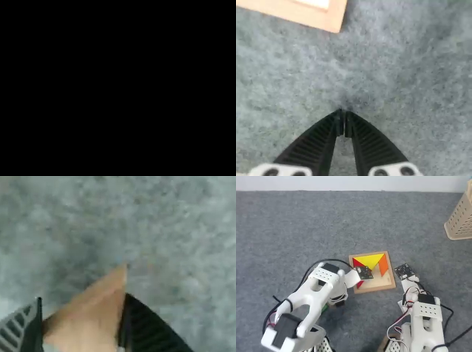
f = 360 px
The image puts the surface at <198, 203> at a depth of 12 centimeters.
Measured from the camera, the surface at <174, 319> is 14 centimeters away.
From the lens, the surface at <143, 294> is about 13 centimeters away.
